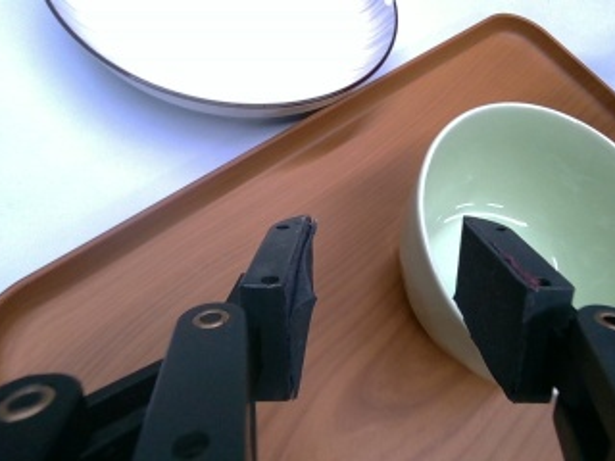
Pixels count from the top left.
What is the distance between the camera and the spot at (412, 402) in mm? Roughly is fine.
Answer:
176
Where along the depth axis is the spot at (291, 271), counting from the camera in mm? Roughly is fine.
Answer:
82
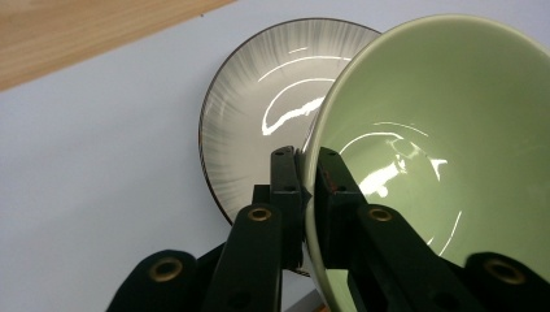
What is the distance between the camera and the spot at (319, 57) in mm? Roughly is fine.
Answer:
222
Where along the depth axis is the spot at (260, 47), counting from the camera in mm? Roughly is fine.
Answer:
203
